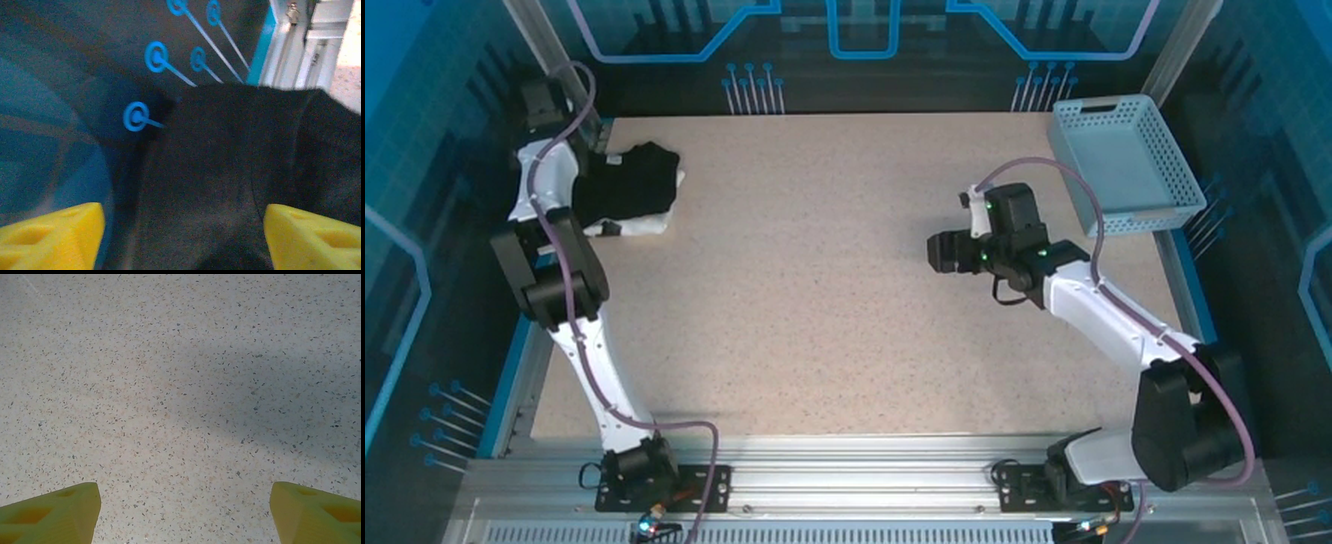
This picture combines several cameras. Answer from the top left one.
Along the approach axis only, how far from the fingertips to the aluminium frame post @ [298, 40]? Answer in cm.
about 19.2 cm
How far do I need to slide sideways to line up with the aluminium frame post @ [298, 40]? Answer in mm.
123 mm to the right
